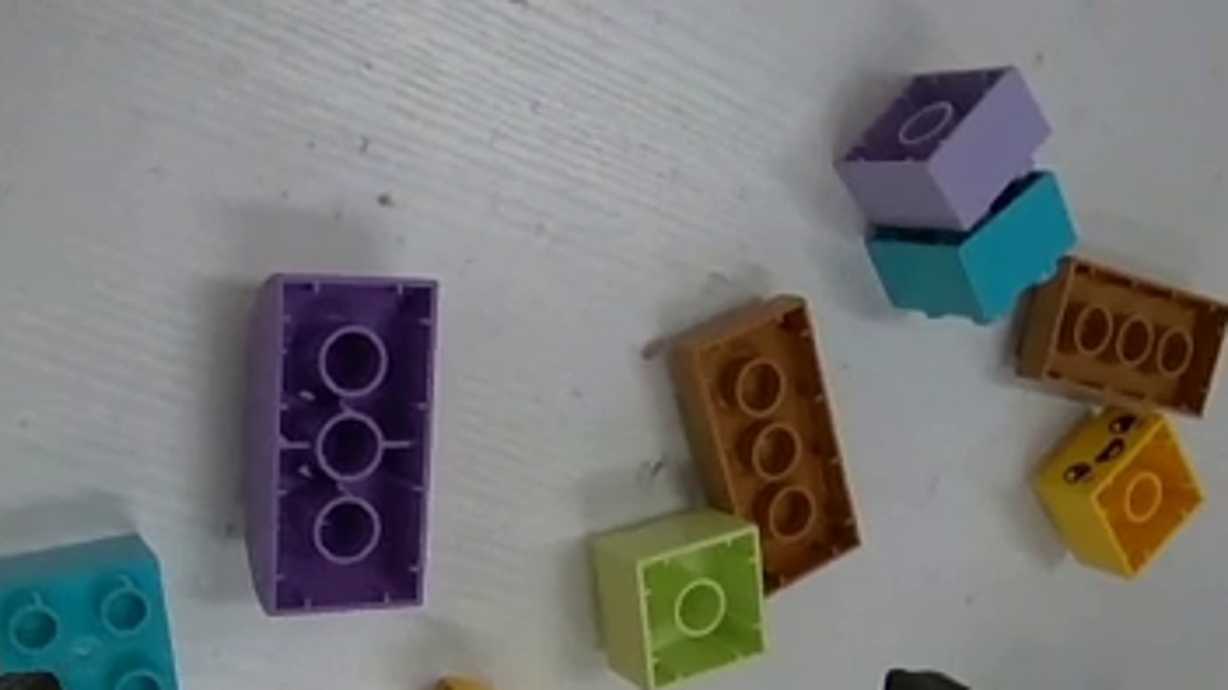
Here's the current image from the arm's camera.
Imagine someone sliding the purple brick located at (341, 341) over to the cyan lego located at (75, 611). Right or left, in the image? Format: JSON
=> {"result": "left"}
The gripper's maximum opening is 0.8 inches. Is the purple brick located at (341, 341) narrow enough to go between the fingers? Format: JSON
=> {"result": false}
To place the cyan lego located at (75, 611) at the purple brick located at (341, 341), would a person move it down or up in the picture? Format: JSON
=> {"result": "up"}
